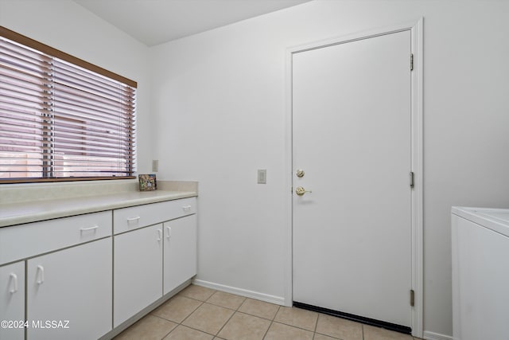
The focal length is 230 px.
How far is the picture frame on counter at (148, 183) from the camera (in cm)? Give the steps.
Edge pixels: (138, 182), (156, 182)
True size ≈ 18.5 cm
Size in pixels = 156 − 138 = 18 px
Distance from the camera = focal length × true size / size in pixels = 230 × 18.5 / 18 = 236.4 cm
